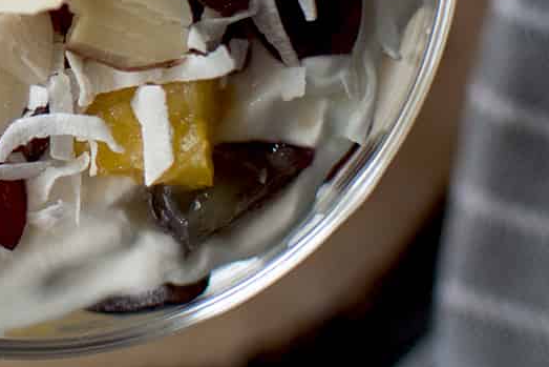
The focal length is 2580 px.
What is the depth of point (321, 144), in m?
0.26
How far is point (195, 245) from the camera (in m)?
0.26
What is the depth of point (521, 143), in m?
0.34
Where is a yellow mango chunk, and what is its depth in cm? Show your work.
Position in the image: (184, 134)
Endpoints: (87, 111), (210, 134)
Size in pixels = sqrt((210 - 87)^2 + (134 - 111)^2) = 125 px
True size ≈ 1.2 cm
Distance = focal length * true size / size in pixels = 2580 * 1.2 / 125 = 24.8 cm
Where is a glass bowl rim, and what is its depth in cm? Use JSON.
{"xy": [363, 157], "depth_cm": 27.2}
